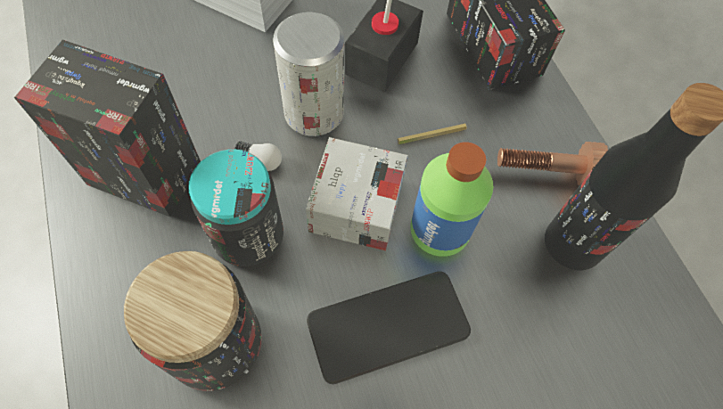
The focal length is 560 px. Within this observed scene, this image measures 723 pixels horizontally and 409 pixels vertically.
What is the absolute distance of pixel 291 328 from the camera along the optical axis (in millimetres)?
521

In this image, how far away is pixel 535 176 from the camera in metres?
0.602

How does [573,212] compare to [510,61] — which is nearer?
[573,212]

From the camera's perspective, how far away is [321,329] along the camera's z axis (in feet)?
1.682

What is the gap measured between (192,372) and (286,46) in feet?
0.957

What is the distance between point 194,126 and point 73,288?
206mm

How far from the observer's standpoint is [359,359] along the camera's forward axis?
1.646 ft

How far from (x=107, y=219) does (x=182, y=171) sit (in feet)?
0.300

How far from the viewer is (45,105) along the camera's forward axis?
0.446m

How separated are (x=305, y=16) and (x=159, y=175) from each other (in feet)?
0.663

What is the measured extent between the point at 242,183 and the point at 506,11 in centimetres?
34.8

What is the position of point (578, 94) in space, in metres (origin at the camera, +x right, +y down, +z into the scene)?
(0.610, -0.312, 1.596)

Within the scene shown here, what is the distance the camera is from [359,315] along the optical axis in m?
0.520

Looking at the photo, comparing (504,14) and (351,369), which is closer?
(351,369)

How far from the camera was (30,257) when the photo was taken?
1.324 metres

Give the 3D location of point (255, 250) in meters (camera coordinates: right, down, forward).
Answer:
(-0.097, 0.042, 0.513)

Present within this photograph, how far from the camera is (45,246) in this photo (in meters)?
1.339

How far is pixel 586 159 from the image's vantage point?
57.4 cm

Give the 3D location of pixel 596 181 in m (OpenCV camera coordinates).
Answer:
(0.188, -0.019, 0.454)

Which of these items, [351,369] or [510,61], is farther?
[510,61]

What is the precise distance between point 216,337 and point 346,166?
0.702 feet
